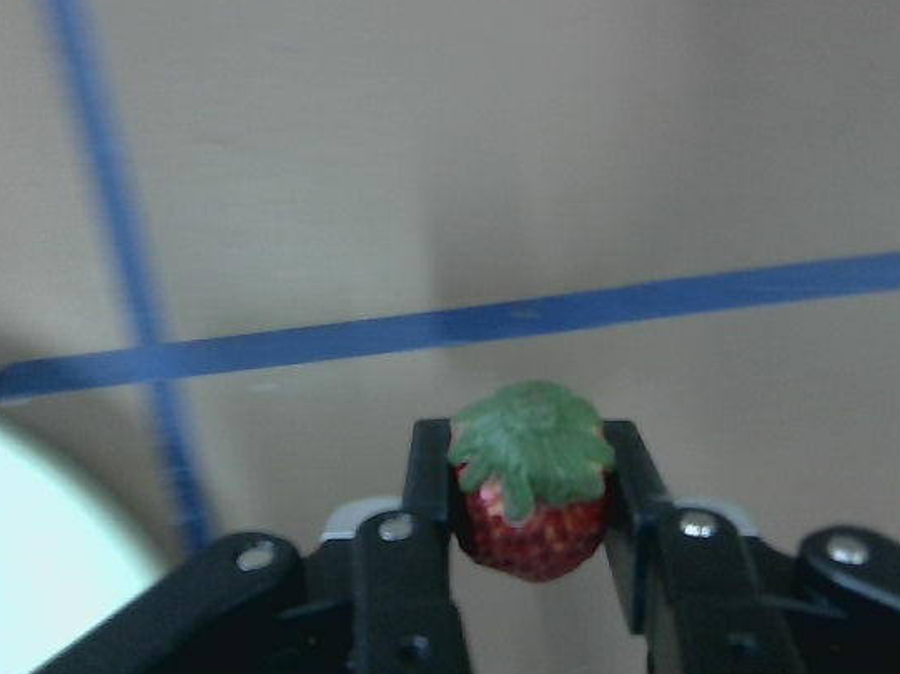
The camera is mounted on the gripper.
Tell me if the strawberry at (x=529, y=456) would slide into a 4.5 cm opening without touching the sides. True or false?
True.
